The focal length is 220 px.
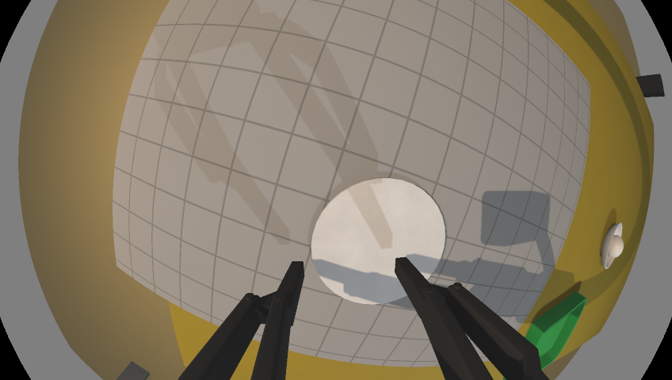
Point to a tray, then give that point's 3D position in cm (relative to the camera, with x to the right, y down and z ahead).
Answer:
(546, 323), at (28.7, 18.2, 16.7)

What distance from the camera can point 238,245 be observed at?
0.154m

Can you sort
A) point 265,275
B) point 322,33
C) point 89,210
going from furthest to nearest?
point 89,210 → point 265,275 → point 322,33

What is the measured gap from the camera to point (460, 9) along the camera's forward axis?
0.127 m

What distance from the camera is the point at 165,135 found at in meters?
0.139

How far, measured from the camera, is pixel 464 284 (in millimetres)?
165

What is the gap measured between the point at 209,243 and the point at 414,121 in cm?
17.8

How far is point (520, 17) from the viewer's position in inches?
4.91

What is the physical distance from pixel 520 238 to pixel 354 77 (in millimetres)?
206

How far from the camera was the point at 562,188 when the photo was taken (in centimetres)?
15.4

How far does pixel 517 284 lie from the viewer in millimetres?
169

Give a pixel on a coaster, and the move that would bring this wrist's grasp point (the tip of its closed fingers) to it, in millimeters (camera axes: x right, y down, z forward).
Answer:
[376, 237], offset (19, -18, 11)

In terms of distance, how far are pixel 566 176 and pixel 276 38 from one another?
31.1 cm

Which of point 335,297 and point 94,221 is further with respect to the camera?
point 94,221

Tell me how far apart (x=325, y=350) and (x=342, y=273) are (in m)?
0.093

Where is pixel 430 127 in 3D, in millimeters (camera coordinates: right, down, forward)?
(67, -44, 144)

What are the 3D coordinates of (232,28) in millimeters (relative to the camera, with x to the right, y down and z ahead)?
(-80, -125, 128)

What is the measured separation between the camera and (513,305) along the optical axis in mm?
174

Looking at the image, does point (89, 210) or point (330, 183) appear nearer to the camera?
point (330, 183)
